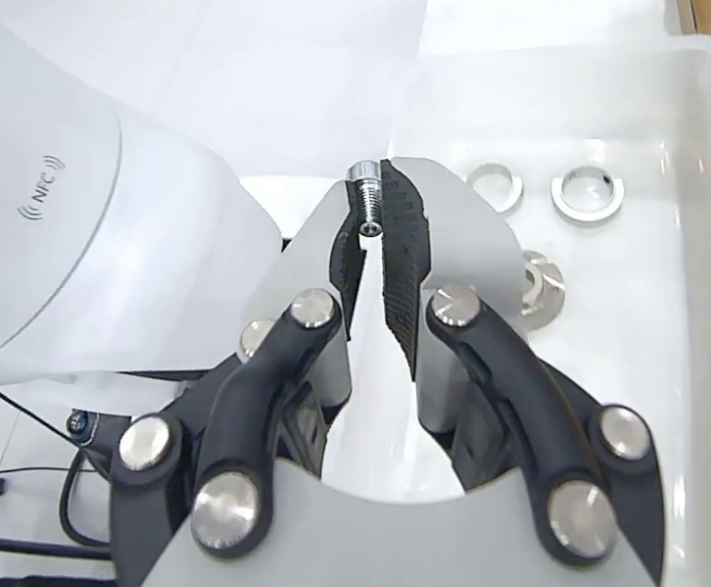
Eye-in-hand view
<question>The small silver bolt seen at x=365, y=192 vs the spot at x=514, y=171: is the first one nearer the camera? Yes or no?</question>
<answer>yes</answer>
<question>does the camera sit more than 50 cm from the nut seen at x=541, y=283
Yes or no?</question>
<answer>no</answer>
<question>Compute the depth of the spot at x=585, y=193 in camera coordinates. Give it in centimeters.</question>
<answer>approximately 31.9 cm</answer>
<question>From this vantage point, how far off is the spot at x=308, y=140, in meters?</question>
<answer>approximately 1.407 m</answer>
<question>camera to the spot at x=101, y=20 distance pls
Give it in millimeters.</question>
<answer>approximately 2199 mm</answer>
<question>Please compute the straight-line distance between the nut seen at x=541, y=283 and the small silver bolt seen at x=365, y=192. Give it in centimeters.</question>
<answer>approximately 21.4 cm</answer>
